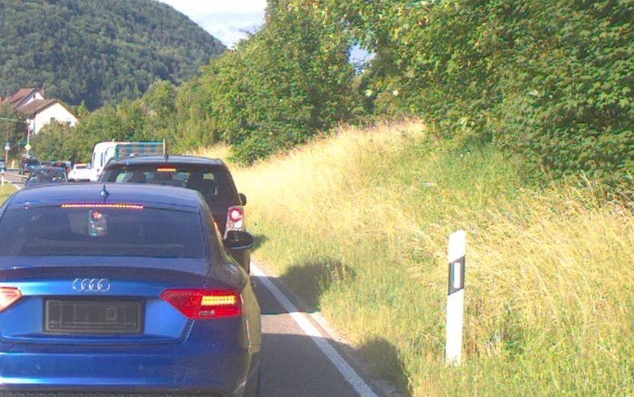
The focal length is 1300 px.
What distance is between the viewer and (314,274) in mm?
16451

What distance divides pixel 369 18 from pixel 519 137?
18.2 feet

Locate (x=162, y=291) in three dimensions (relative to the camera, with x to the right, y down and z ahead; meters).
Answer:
(-0.78, 0.45, 6.53)

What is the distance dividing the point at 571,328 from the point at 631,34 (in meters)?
8.76

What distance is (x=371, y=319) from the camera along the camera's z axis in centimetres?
1170

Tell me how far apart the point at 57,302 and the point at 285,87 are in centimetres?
5095

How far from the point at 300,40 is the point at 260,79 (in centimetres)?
279

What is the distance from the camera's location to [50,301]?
6.31m

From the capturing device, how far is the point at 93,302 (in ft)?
22.0

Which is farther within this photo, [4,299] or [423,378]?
[423,378]

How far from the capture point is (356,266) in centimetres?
1675

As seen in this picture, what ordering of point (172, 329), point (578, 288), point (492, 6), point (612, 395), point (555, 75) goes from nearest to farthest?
point (172, 329), point (612, 395), point (578, 288), point (555, 75), point (492, 6)

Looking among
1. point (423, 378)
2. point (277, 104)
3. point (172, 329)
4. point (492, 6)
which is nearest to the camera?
point (172, 329)

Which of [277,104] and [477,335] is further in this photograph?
[277,104]

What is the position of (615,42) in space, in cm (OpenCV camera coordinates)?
(454, -228, 2013)

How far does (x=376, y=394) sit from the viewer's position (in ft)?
29.3

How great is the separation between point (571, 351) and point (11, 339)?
3908mm

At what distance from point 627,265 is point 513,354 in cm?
251

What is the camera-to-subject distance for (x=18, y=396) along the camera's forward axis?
6.43 meters

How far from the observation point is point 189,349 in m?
6.50

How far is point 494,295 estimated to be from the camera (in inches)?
509

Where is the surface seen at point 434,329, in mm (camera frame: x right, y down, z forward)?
(1012, 1074, 11361)

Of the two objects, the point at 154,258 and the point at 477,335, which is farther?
the point at 477,335
